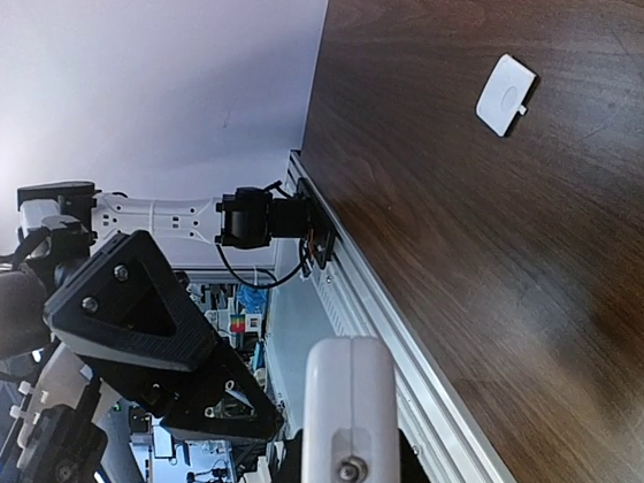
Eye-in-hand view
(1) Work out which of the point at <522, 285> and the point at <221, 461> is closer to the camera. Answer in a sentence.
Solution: In this photo, of the point at <522, 285> and the point at <221, 461>, the one closer to the camera is the point at <522, 285>.
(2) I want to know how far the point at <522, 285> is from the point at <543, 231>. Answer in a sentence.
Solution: Taking depth into account, the point at <522, 285> and the point at <543, 231> are 3.7 centimeters apart.
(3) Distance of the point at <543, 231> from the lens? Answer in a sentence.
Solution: The camera is separated from the point at <543, 231> by 20.3 centimeters.
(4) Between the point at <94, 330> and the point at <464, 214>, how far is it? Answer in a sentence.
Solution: Between the point at <464, 214> and the point at <94, 330>, the distance is 24.9 centimeters.
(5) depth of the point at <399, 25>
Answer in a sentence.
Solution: The range from the camera to the point at <399, 25> is 36.2 centimeters.
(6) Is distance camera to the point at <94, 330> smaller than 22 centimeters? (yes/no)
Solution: yes
